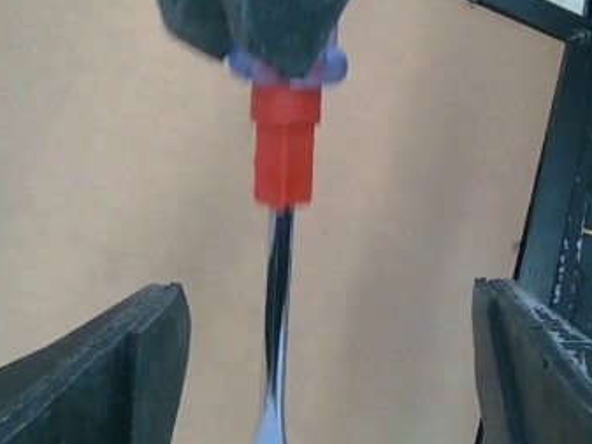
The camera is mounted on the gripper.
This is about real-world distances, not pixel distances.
the spot at pixel [515, 121] to the spot at pixel [158, 62] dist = 169 mm
depth reading for the spot at pixel [515, 121] = 356 mm
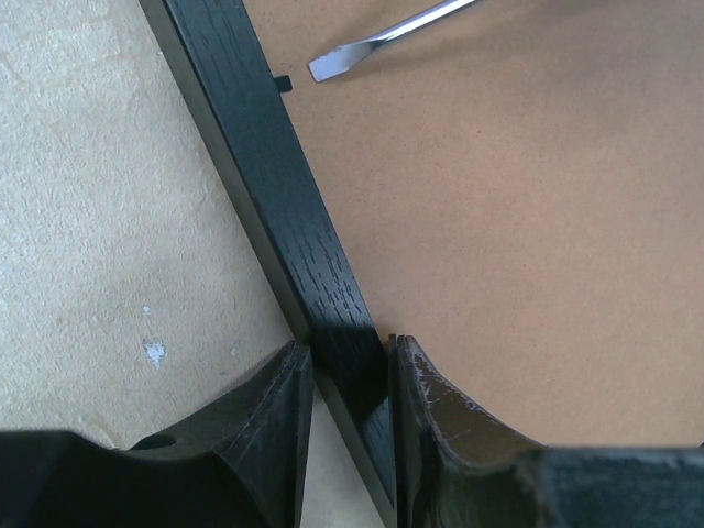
the spot at pixel [541, 261] to the spot at pixel [355, 151] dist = 88 mm
depth reading for the spot at pixel [395, 333] = 153 mm
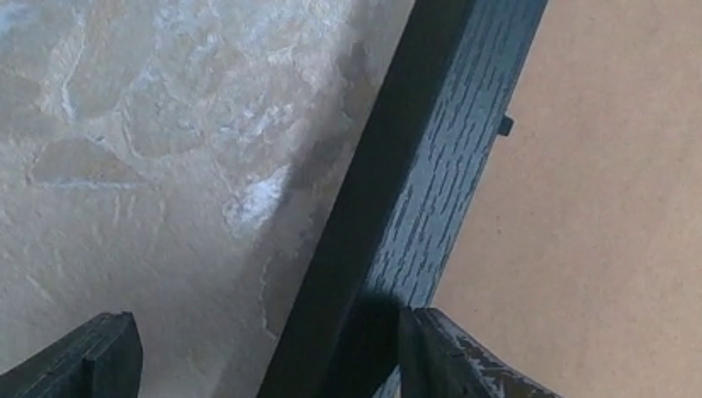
the spot at pixel [50, 296] to the spot at pixel [503, 148] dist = 103 mm
depth reading for the spot at pixel [68, 380] = 104 mm
